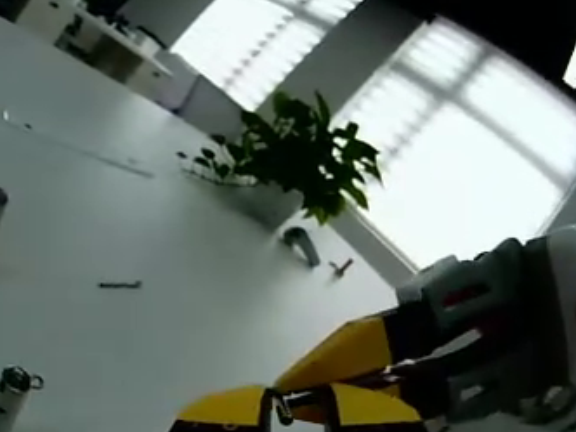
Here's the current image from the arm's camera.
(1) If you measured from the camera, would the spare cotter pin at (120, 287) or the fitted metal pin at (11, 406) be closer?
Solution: The fitted metal pin.
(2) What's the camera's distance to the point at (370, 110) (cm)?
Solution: 278.1 centimetres.
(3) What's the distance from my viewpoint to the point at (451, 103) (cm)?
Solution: 251.5 centimetres.
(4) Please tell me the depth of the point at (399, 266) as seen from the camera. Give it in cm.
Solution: 246.1 centimetres.
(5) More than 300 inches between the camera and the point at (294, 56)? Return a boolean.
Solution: False
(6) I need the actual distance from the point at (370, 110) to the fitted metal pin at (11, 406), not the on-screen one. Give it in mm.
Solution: 2930 millimetres.
